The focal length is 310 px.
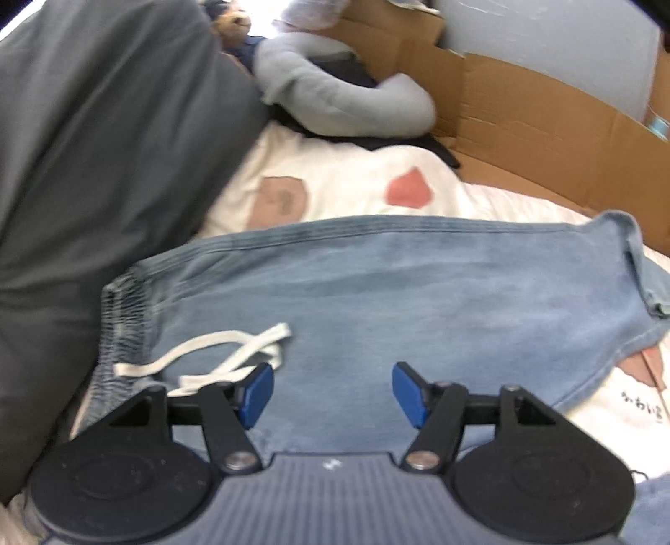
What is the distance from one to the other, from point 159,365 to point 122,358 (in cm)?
4.4

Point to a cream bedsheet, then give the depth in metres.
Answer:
[348, 185], 0.366 metres

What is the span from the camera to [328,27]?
41.9cm

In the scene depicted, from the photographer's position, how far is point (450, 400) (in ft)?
0.28

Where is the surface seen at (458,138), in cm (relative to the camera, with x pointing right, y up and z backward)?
(25.8, 31.0, -54.2)

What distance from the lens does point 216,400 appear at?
0.281 ft

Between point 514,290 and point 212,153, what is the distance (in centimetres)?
39.3

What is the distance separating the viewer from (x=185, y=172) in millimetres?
336

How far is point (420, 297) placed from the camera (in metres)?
0.29

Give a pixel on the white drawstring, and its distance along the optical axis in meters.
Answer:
(246, 352), 0.266 meters

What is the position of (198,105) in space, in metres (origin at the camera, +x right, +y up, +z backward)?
(-0.167, 0.229, -0.311)

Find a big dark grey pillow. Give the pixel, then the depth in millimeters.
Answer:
[105,147], 252 millimeters

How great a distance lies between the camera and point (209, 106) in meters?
0.32

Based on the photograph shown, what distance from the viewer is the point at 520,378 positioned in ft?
0.77

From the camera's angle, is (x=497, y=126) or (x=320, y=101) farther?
(x=497, y=126)

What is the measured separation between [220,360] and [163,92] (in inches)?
12.49

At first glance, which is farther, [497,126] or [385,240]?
[497,126]

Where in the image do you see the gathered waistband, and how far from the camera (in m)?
(122, 310), 0.275 m

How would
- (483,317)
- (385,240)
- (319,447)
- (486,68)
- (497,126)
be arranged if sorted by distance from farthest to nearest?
(497,126) → (486,68) → (385,240) → (483,317) → (319,447)

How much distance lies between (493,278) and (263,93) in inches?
14.83

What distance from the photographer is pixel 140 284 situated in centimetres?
29.8
